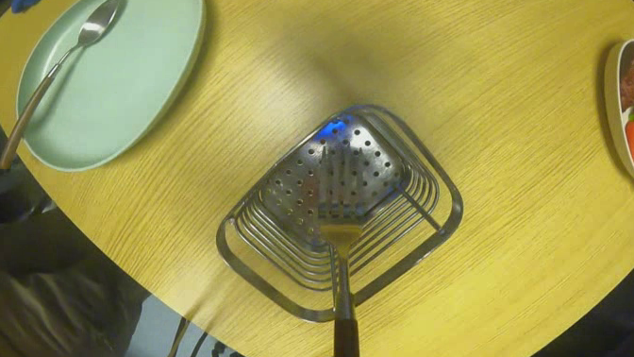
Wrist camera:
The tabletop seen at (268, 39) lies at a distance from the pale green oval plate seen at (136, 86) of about 10.5 cm.
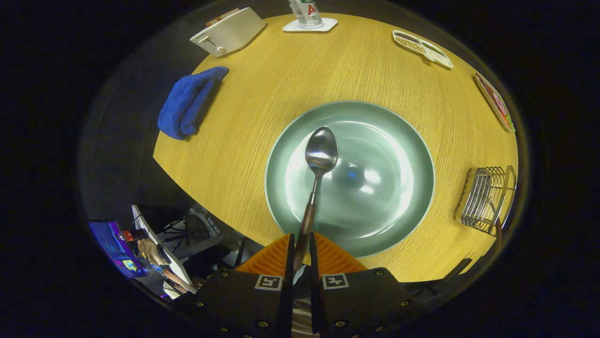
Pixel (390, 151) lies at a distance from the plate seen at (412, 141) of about 3.4 cm.
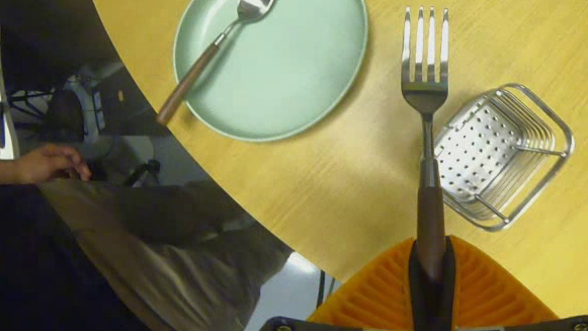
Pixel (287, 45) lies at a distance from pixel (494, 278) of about 28.8 cm.
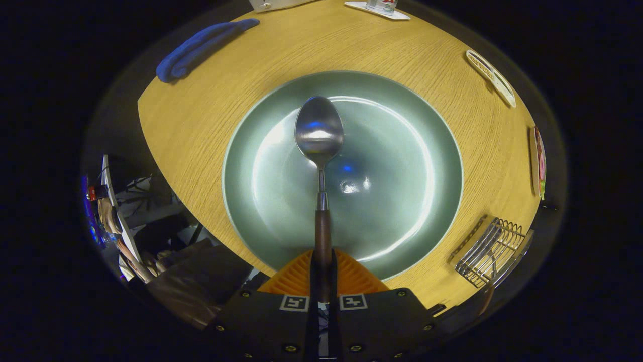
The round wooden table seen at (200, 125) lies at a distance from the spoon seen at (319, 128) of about 14.7 cm.
